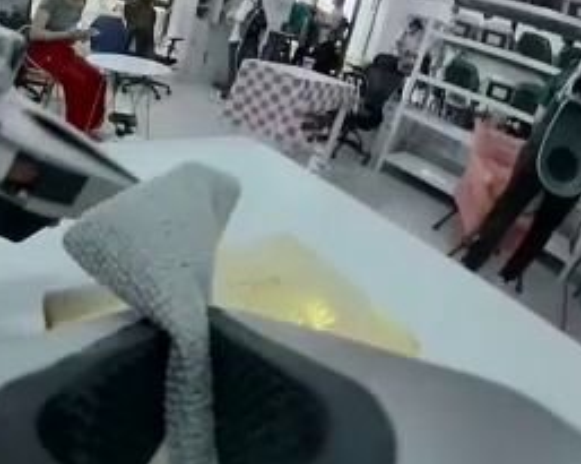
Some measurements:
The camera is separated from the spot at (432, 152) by 4.4 m.
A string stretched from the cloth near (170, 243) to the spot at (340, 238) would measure 0.4 m.
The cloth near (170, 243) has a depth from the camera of 0.1 m.
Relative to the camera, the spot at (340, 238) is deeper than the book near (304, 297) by 0.2 m.
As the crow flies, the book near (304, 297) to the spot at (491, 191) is 2.2 m.
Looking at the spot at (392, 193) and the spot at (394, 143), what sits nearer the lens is the spot at (392, 193).
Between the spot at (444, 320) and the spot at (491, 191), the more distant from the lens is the spot at (491, 191).
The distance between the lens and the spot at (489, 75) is 3.0 m.
